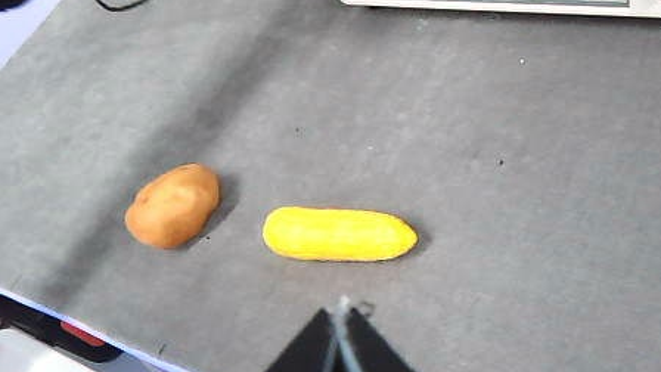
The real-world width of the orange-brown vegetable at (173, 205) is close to 6.3cm.
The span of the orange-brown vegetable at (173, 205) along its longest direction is 9.2cm.
